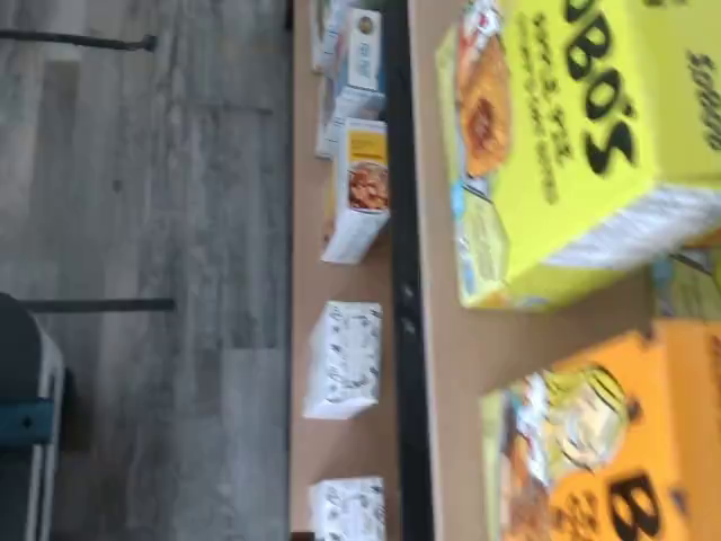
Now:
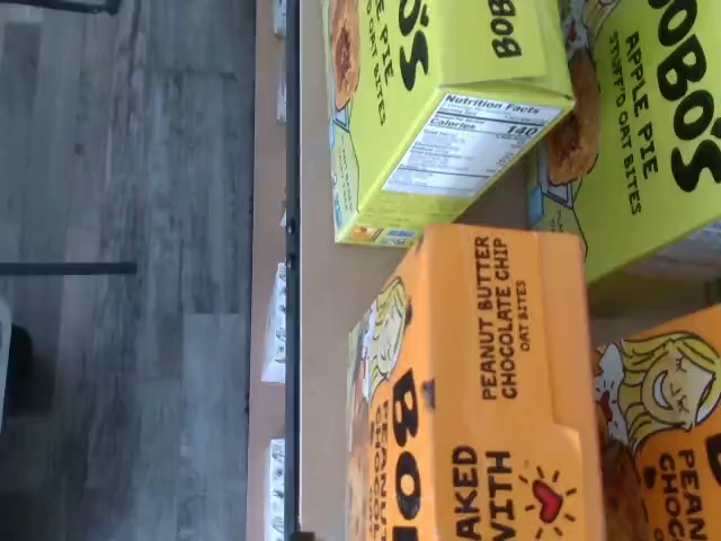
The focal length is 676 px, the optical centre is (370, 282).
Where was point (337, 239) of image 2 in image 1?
[465, 304]
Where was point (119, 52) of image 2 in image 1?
[157, 88]
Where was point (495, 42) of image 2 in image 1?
[708, 135]
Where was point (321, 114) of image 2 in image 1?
[439, 177]
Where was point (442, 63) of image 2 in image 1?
[658, 158]
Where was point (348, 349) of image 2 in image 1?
[483, 417]
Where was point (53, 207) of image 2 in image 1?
[92, 243]
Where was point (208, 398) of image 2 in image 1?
[247, 435]
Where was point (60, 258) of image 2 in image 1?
[99, 295]
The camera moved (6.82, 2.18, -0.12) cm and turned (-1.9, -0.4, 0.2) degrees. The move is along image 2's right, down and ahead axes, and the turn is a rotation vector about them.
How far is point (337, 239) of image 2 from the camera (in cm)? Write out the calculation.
Same point in image 1: (465, 304)
Lens distortion: small
With the camera's turn undone = (465, 304) rotated by (1.9, 0.4, -0.2) degrees = (470, 281)
Shift in x = 470 − 337 = 133 px
Pixels from centre = 470 − 370 = 100 px
Depth = (focal length × move right − pixels from centre × move ahead) ÷ shift = (676 × 6.82 − 100 × (-0.12)) ÷ 133 = (4610.32 − (-12)) ÷ 133 = 4622.32 ÷ 133 = 34.8 cm
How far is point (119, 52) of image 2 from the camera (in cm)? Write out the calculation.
Same point in image 1: (157, 88)
Lens distortion: small
With the camera's turn undone = (157, 88) rotated by (1.9, 0.4, -0.2) degrees = (159, 65)
Shift in x = 159 − 119 = 40 px
Pixels from centre = 159 − 370 = -211 px
Depth = (focal length × move right − pixels from centre × move ahead) ÷ shift = (676 × 6.82 − (-211) × (-0.12)) ÷ 40 = (4610.32 − 25.32) ÷ 40 = 4585 ÷ 40 = 114.6 cm
